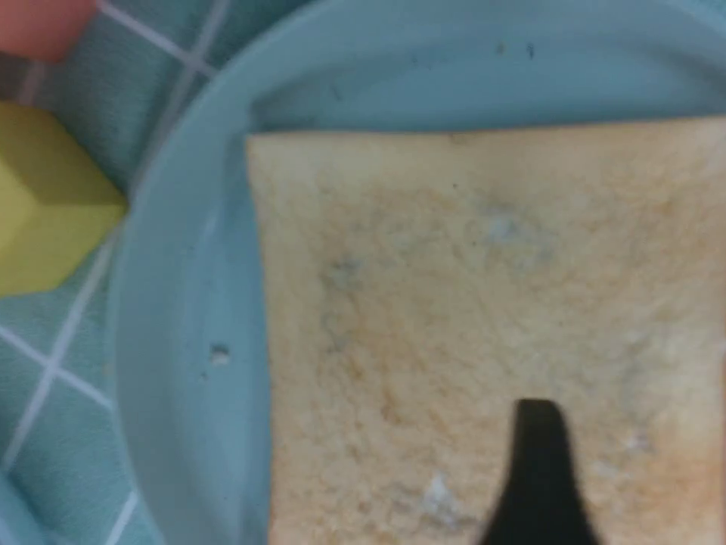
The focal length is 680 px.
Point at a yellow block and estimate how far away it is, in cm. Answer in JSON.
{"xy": [12, 204], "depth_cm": 16.0}
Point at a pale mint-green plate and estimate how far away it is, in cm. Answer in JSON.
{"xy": [186, 303], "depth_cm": 18.8}
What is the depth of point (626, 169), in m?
0.15
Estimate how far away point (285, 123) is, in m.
0.17
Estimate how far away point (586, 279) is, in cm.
15.6
